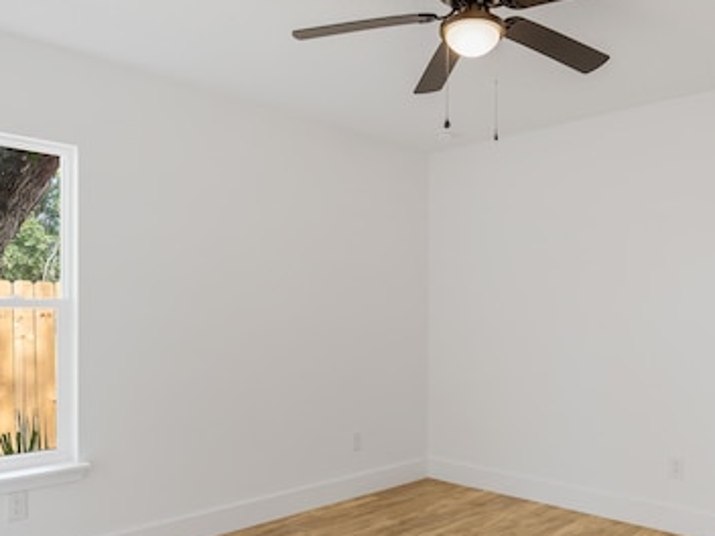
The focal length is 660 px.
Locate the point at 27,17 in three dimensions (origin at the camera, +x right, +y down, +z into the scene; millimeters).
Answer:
(-1400, -1070, 3045)

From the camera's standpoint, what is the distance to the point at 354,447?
4.56 metres

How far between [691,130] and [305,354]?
2714mm

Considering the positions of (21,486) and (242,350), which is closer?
(21,486)

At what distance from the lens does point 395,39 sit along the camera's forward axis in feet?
9.99

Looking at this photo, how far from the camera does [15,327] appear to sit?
130 inches

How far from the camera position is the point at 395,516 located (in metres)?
4.07

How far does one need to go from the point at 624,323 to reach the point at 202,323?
8.35 feet

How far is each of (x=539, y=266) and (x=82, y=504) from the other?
10.1 ft

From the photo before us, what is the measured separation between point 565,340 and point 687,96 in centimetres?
167

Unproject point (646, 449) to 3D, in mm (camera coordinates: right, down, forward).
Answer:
(1757, 1102, 3824)

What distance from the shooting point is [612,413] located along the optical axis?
4.00 m

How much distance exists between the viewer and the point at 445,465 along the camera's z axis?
491 cm

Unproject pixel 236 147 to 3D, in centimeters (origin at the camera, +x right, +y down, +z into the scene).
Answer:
(-70, -71, 405)

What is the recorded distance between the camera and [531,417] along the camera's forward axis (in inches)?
175

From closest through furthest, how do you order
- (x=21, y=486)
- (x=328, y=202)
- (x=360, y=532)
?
1. (x=21, y=486)
2. (x=360, y=532)
3. (x=328, y=202)

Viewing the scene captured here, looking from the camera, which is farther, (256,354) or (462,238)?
(462,238)

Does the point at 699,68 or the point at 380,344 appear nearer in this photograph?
the point at 699,68

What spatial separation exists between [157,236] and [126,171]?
37 centimetres

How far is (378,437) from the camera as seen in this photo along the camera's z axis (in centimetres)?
472

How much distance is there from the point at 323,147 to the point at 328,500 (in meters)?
2.34

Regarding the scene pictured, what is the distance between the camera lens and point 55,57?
3.38 m

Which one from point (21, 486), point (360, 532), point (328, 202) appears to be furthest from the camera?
point (328, 202)
